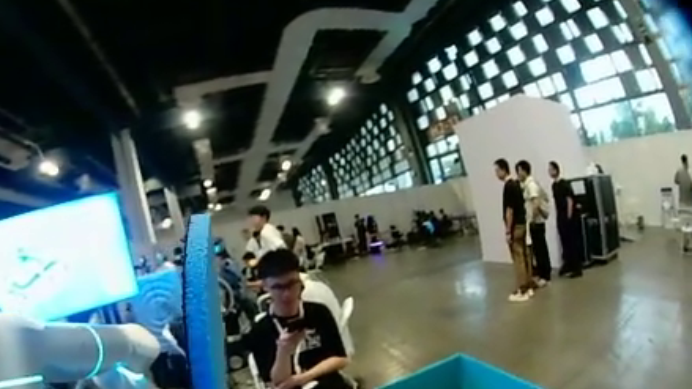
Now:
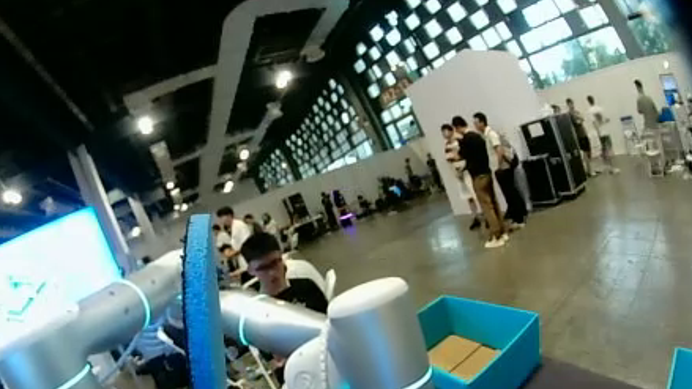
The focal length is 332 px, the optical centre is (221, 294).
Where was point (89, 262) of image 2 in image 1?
[102, 247]
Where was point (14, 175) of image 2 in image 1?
[54, 147]
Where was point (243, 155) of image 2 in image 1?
[285, 165]
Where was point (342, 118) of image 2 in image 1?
[388, 145]
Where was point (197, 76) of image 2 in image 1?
[251, 79]
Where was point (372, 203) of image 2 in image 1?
[404, 235]
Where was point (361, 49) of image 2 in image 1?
[417, 79]
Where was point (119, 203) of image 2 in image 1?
[154, 192]
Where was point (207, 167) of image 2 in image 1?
[247, 172]
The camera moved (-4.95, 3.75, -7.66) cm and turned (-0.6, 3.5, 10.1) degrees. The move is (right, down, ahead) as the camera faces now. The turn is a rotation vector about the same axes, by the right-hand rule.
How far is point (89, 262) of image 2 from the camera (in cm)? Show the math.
Same point in image 1: (102, 247)
Lens distortion: too large to triangulate
Depth ~ 187.3 cm
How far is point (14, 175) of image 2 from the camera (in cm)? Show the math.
Same point in image 1: (54, 147)
Lens distortion: too large to triangulate
Depth ~ 489.7 cm
